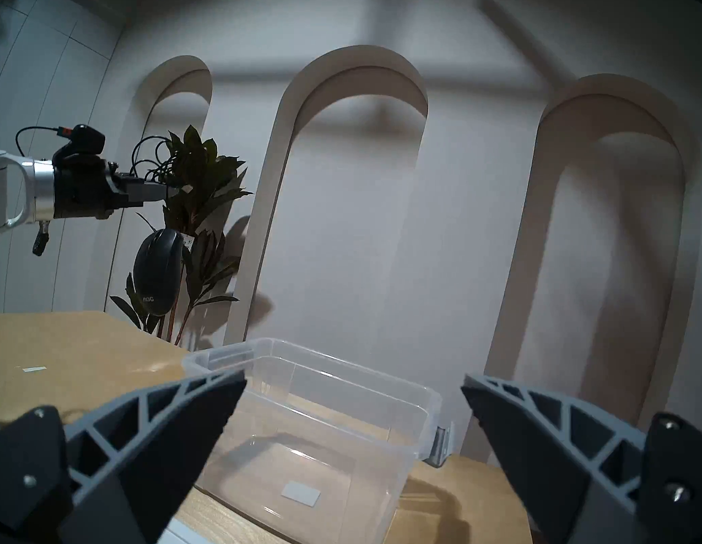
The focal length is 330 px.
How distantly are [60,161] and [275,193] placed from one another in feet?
5.202

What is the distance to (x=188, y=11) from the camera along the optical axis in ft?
6.811

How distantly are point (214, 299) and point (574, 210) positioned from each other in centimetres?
181.2

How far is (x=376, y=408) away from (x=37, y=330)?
0.805 m

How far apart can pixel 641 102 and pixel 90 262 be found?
3.665 m

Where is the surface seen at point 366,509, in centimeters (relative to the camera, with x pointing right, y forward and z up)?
(1.5, 28.4, -22.2)

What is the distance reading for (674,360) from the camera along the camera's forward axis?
1125 mm

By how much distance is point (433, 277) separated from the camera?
1.435m

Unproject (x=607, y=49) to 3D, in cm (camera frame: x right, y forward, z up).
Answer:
(119.7, 126.5, 105.3)

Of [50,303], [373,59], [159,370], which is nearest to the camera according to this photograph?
[159,370]

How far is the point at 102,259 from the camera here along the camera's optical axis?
2.337 metres

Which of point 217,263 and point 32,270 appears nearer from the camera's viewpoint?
point 217,263

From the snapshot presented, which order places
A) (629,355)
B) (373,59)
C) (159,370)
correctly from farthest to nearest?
1. (373,59)
2. (629,355)
3. (159,370)

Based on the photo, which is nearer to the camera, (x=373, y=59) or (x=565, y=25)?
(x=565, y=25)

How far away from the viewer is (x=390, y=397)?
45.3cm

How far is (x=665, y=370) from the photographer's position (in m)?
1.173

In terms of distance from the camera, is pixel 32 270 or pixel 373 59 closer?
pixel 373 59

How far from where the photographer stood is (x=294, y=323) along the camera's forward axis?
181.7cm

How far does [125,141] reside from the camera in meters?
2.215

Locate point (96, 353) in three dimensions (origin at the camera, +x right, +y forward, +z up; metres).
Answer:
(-0.557, 0.654, -0.176)

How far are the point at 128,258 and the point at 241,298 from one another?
45.13 inches

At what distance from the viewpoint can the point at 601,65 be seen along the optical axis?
127.2 centimetres

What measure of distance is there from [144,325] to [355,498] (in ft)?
5.342
